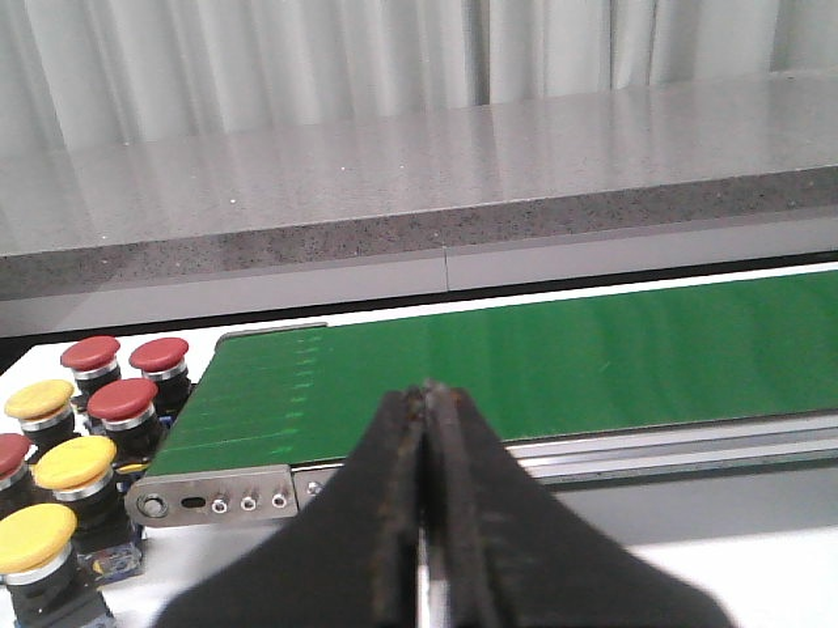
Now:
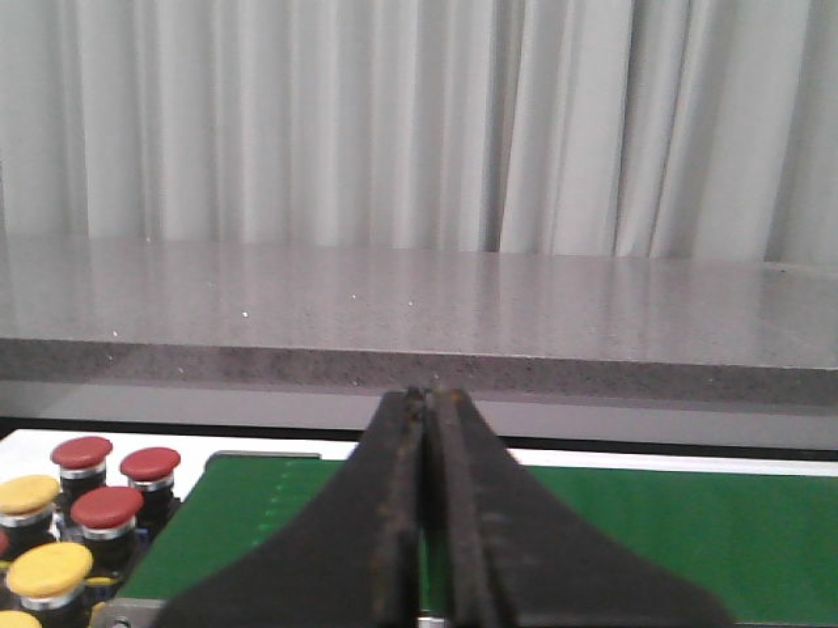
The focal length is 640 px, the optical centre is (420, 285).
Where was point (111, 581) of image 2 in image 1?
[143, 466]
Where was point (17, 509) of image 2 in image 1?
[35, 413]
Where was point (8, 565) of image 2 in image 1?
[34, 465]
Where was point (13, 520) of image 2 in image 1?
[34, 424]
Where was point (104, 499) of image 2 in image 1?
[116, 392]
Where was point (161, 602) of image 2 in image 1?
[190, 476]
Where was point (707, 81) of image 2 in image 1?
out of view
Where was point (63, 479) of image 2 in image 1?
[79, 381]
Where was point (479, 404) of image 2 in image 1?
[484, 256]
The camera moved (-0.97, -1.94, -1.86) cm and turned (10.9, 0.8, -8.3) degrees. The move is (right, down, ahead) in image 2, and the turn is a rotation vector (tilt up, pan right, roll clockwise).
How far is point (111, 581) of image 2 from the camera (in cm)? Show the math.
Same point in image 1: (143, 466)
Lens distortion: small
Corrected for the turn = (143, 466) rotated by (-10.9, -0.8, 8.3) degrees = (78, 560)
Parallax in x = 78 - 111 = -33 px
Pixels from centre = 78 - 420 = -342 px
Depth = (focal length * move right - pixels from centre * move ahead) / parallax = (640 * (-0.97) - (-342) * (-1.86)) / (-33) = (-620.8 - 636.12) / (-33) = -1256.92 / (-33) = 38.1 cm
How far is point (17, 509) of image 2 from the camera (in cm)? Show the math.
Same point in image 1: (35, 413)
Lens distortion: small
Corrected for the turn = (35, 413) rotated by (-10.9, -0.8, 8.3) degrees = (-22, 485)
Parallax in x = -22 - 17 = -39 px
Pixels from centre = -22 - 420 = -442 px
Depth = (focal length * move right - pixels from centre * move ahead) / parallax = (640 * (-0.97) - (-442) * (-1.86)) / (-39) = (-620.8 - 822.12) / (-39) = -1442.92 / (-39) = 37.0 cm
